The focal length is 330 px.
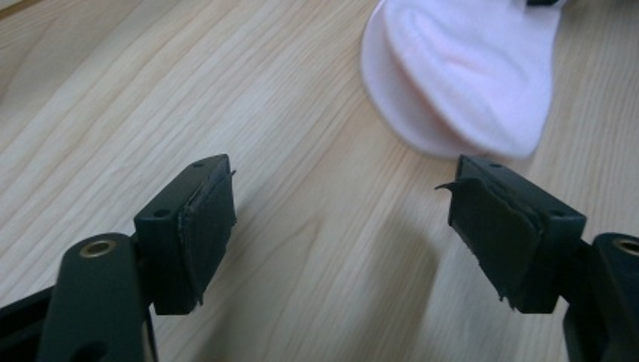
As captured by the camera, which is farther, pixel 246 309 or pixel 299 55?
pixel 299 55

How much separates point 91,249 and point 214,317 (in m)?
0.041

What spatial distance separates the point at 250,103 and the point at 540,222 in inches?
3.99

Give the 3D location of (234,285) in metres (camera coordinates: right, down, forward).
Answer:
(-0.025, 0.031, 0.097)

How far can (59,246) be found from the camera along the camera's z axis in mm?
96

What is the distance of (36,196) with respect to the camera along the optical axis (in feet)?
0.332

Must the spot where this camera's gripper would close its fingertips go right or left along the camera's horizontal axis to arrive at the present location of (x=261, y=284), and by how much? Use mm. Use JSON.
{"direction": "left", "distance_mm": 27}

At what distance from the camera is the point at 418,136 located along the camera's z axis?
0.129 m

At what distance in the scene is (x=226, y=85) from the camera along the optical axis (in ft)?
0.422

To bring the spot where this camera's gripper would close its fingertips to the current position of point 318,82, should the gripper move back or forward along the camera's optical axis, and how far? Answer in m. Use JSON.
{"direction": "forward", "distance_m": 0.023}

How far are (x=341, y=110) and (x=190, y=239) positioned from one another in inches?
3.24

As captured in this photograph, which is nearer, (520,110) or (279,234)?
(279,234)

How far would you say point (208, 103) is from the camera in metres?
0.124

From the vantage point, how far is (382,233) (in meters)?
0.110

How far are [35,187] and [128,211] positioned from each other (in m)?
0.030

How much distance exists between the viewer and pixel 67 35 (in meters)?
0.130

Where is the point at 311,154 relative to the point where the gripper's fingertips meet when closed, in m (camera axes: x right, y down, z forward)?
(-0.013, -0.012, 0.008)

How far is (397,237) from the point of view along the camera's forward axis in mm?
110

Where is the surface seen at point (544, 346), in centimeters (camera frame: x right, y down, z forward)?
(6.9, 5.1, 10.0)

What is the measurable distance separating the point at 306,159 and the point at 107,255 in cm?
7.0

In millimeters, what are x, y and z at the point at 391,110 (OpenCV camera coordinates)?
(29, -29, 133)

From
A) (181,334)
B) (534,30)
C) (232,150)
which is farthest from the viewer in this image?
(534,30)

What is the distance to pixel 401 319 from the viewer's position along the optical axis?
9.8 cm

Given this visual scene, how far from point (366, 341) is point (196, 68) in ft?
0.383

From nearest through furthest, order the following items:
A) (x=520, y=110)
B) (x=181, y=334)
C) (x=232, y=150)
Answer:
(x=181, y=334), (x=232, y=150), (x=520, y=110)

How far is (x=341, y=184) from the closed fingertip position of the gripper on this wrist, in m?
0.005

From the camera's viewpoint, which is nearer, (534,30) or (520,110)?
(520,110)
